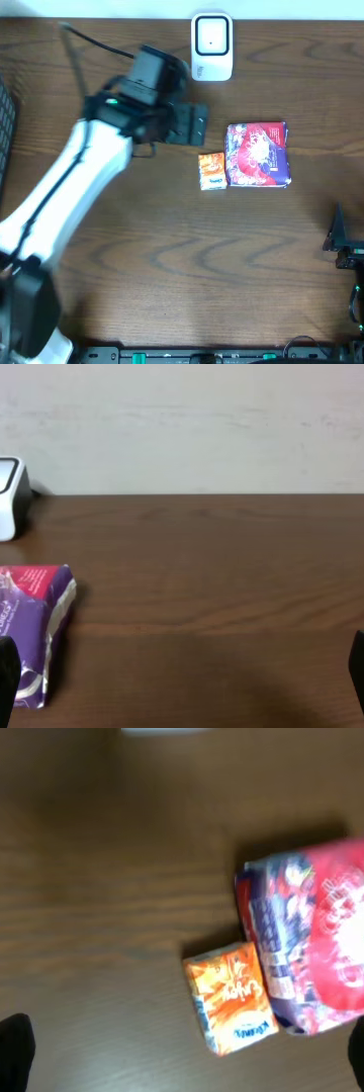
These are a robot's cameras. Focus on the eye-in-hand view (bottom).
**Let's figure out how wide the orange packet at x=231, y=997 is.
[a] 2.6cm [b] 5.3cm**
b

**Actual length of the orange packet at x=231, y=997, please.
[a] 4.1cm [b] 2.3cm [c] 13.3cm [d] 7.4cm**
d

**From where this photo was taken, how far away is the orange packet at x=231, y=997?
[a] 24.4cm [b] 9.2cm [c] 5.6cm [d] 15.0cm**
a

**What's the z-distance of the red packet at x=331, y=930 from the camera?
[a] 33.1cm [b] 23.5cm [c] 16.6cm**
b

